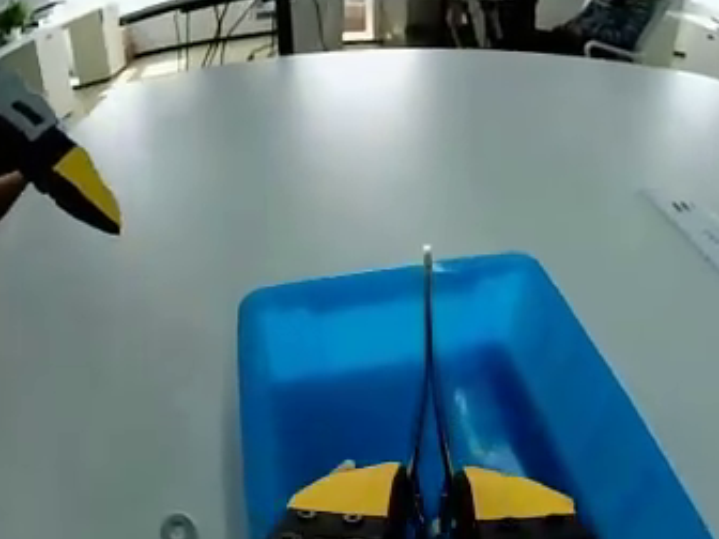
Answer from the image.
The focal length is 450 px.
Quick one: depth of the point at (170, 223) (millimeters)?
303 mm
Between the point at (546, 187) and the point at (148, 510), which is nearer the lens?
The point at (148, 510)
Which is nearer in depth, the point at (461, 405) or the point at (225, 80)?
The point at (461, 405)
